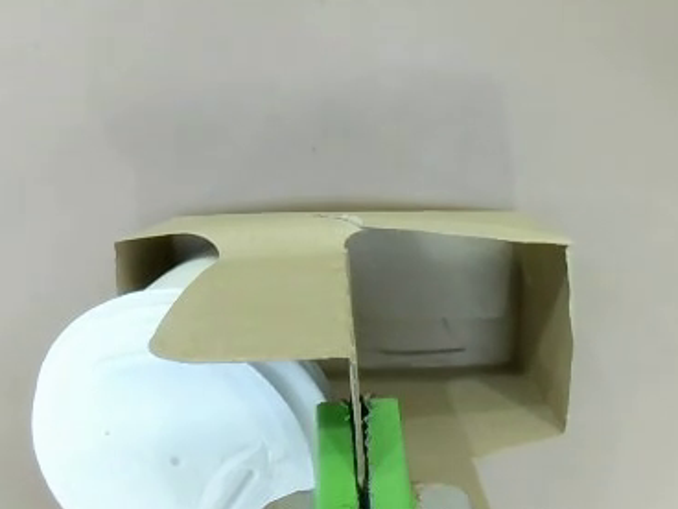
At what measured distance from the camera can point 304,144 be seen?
1.087ft

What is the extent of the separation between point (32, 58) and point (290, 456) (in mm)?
266

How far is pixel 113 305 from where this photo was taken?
17.8 cm

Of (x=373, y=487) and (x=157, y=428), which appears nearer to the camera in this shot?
(x=373, y=487)

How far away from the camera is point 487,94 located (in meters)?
0.327

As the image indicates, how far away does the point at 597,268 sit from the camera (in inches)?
13.38

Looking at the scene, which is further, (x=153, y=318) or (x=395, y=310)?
(x=395, y=310)

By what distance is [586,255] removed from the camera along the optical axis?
0.339m

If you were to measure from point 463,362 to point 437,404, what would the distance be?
34 millimetres

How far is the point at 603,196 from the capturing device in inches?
13.15

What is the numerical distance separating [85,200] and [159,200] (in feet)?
0.135

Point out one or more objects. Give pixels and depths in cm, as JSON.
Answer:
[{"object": "carrier", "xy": [542, 338], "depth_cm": 31.9}]

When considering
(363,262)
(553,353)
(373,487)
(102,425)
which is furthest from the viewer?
(363,262)

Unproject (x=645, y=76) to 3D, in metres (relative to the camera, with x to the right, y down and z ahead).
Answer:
(0.164, -0.096, 0.324)

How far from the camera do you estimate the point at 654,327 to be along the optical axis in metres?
0.345

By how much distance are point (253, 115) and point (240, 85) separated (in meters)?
0.016

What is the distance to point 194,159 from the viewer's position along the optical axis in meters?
0.333

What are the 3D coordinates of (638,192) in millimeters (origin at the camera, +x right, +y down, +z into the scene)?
(160, -34, 334)
